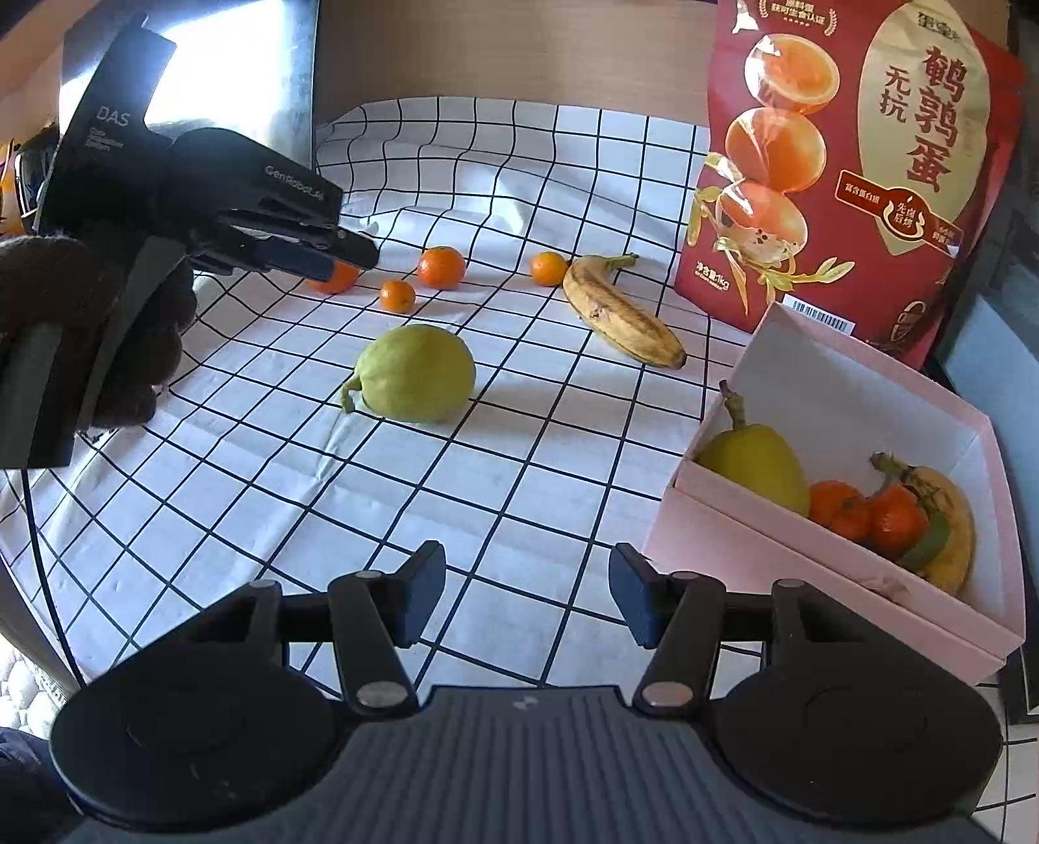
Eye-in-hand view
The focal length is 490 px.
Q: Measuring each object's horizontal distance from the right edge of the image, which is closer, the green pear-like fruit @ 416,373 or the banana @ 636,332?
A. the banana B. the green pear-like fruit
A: A. the banana
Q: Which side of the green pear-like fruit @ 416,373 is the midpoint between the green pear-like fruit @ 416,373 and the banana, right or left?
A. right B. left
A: A. right
